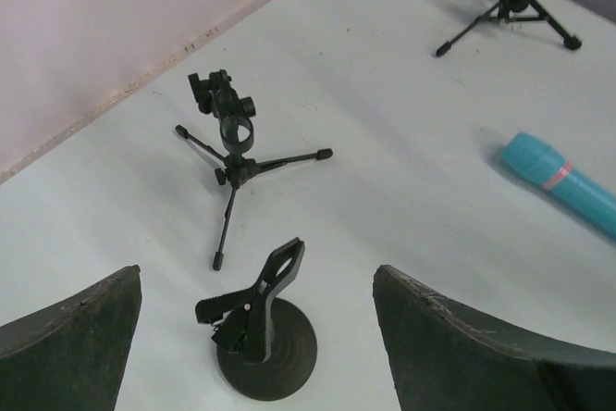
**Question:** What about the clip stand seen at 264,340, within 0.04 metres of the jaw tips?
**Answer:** No.

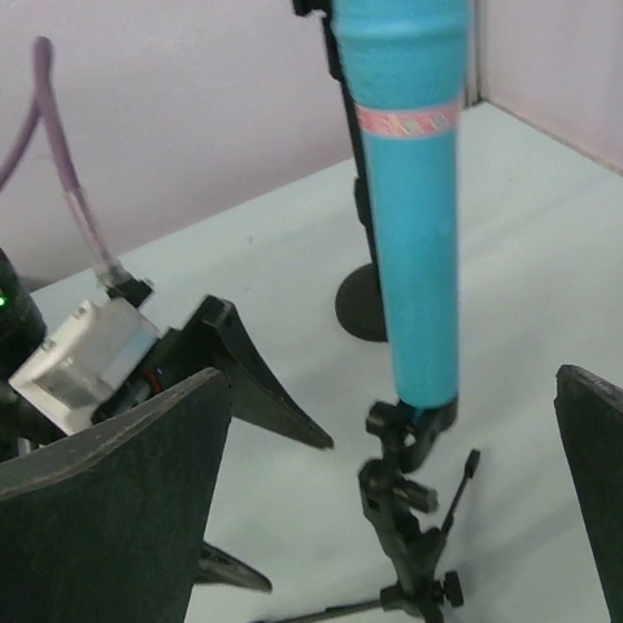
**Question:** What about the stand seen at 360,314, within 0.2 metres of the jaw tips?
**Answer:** No.

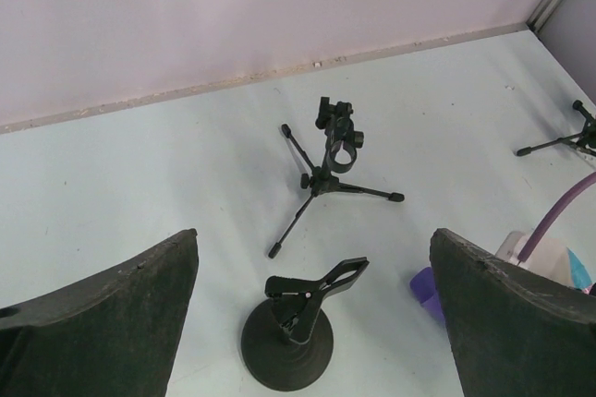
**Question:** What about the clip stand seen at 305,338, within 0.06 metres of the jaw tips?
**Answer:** No.

